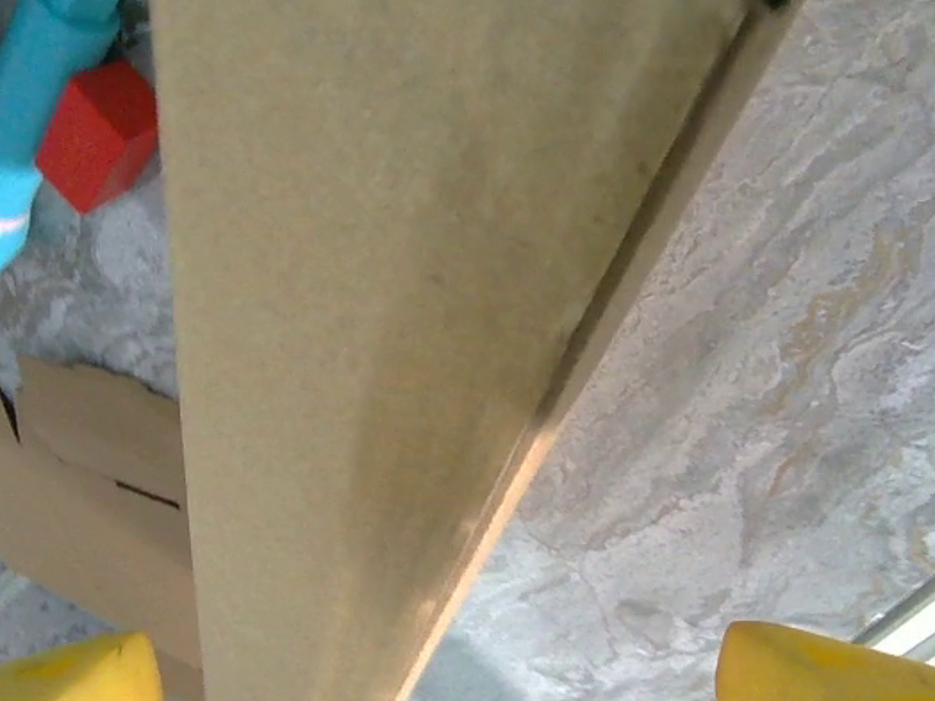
> Which direction in the image, down or up, should the red block at <99, 145> be moved toward the blue tube?
up
> Considering only the image, should the red block at <99, 145> be slid left or right to align with the gripper?
right
> Would the fingertips go beyond being level with the blue tube if the gripper moved 280 mm the way it points?
yes
